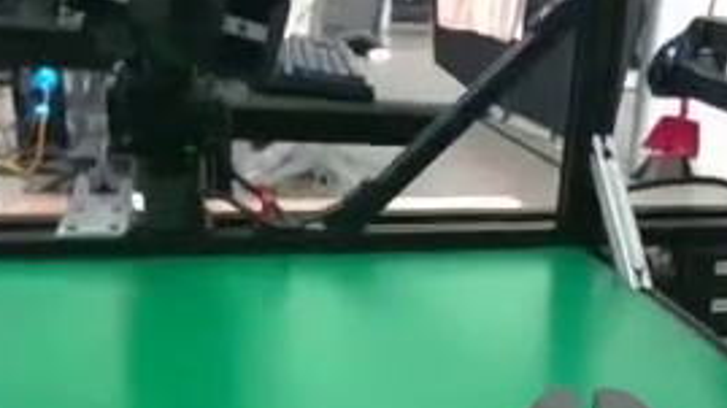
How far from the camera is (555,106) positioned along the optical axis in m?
0.895

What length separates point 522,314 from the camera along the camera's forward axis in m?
0.638

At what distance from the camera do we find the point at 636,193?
37.65 inches

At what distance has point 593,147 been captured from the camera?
2.629 ft

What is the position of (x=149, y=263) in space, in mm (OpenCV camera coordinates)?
(-164, 48, 723)

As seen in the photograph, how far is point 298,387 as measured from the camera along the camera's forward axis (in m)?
0.518

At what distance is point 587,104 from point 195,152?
0.347m

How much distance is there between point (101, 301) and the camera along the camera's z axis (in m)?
0.643

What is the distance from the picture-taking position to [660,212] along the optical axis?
880mm

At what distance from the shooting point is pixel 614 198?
76.4 centimetres

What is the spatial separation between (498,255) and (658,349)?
0.219 m

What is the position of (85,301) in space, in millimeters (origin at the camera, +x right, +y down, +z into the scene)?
(-189, 69, 642)

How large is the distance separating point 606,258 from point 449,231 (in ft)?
0.477

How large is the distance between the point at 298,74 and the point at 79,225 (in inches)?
20.42

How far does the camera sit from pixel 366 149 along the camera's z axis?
3.997ft

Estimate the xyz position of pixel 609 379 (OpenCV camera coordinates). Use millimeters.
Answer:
(157, 112, 538)

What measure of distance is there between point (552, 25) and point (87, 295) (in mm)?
438
